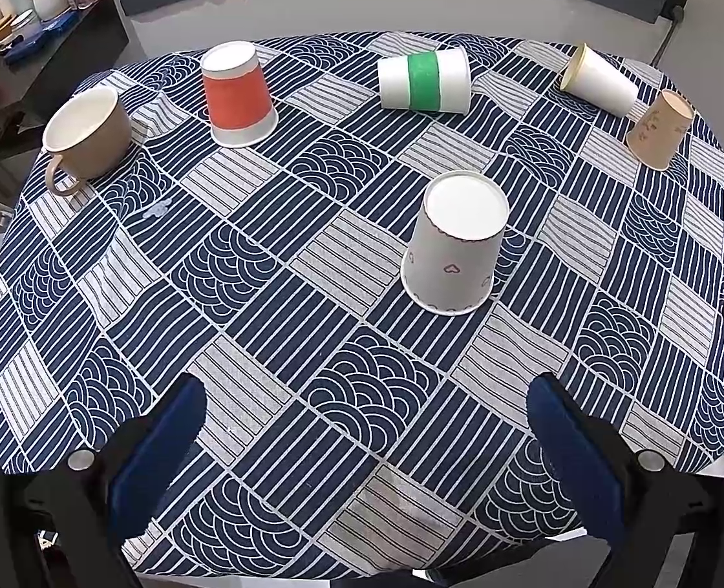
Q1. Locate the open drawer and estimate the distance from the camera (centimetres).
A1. I can't tell, because I don't see any open drawer.

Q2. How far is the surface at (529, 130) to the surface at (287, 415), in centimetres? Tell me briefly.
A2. About 37.8 centimeters, straight-line.

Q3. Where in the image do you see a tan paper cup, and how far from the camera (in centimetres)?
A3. (659, 128), 33.6 centimeters

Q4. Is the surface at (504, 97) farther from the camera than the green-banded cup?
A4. yes

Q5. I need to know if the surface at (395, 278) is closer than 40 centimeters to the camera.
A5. yes

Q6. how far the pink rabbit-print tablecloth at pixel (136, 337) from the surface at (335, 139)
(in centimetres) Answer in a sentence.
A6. I don't see the pink rabbit-print tablecloth anywhere in the frame.

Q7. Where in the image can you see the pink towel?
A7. I can't spot any pink towel.

